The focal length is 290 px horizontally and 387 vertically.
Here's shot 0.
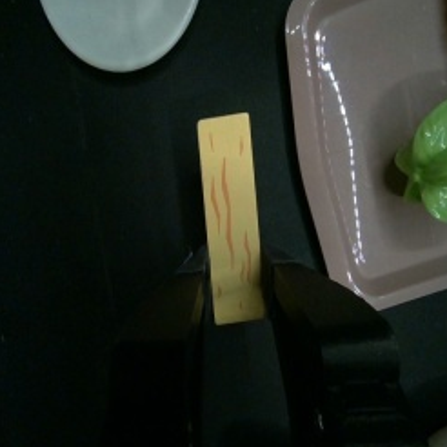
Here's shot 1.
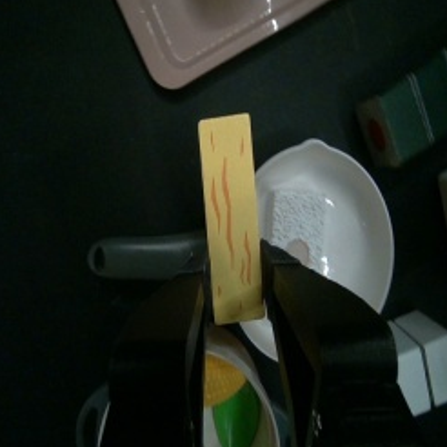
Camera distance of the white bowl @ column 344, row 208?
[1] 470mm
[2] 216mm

2

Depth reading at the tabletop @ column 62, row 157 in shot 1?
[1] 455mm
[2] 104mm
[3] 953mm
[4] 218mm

4

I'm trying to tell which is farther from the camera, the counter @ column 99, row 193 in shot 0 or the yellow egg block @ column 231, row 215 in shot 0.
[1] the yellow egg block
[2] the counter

2

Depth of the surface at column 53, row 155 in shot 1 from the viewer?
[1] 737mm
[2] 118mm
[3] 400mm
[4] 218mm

4

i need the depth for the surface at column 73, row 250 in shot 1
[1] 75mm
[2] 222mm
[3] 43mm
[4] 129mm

2

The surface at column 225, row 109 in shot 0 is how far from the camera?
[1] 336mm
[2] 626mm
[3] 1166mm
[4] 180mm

4

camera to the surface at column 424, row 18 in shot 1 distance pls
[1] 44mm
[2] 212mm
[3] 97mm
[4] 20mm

2

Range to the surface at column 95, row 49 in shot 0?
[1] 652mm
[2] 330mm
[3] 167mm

3

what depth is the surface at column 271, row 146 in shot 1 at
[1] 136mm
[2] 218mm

2

